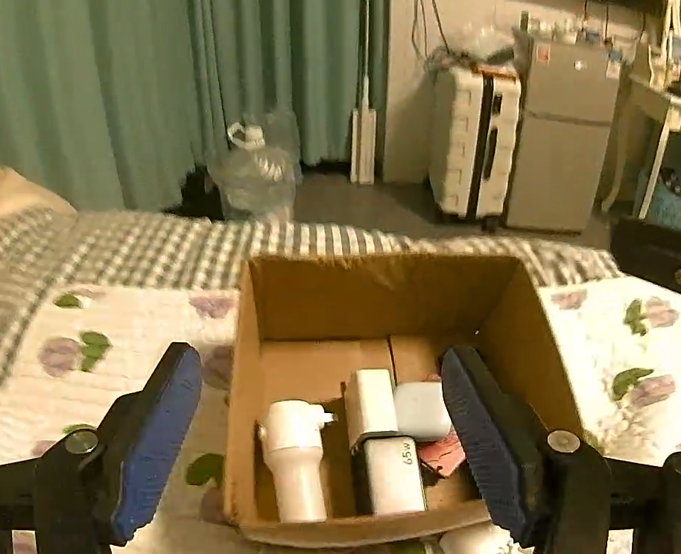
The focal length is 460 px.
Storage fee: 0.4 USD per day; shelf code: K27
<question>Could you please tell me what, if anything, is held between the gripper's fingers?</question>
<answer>Nothing is being held</answer>
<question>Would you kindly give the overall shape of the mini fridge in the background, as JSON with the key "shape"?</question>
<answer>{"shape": "rectangular"}</answer>
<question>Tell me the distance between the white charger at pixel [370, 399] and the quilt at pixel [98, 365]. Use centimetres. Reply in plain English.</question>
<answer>They're about 24.2 cm apart.</answer>
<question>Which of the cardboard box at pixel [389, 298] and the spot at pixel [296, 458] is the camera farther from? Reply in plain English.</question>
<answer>The cardboard box, it's more distant.</answer>
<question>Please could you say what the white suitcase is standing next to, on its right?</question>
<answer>A small grey refrigerator</answer>
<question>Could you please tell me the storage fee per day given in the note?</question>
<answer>0.4 USD per day</answer>
